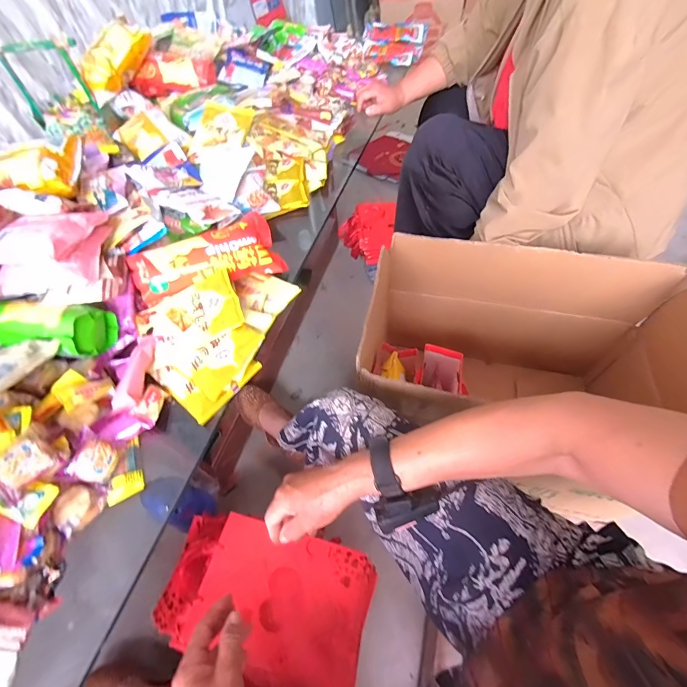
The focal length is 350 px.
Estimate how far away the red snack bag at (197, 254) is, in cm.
53.1
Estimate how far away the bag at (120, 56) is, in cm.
77.1
